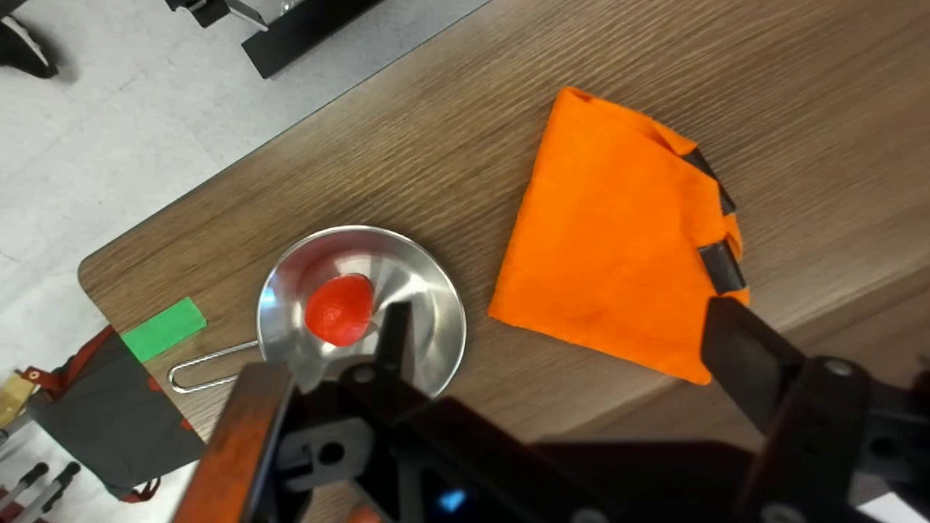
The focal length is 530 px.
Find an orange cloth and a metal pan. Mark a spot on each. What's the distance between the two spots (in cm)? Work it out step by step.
Orange cloth: pixel (610, 240), depth: about 36.0 cm
Metal pan: pixel (436, 313), depth: about 37.6 cm
Difference in the image plane: about 12.9 cm
Depth difference = 37.6 - 36.0 = 1.6 cm
Distance = sqrt(difference in the image plane^2 + depth difference^2) = sqrt(12.9^2 + 1.6^2) = 13.0 cm
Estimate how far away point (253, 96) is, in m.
0.99
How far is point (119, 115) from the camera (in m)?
1.00
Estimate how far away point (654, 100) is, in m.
0.34
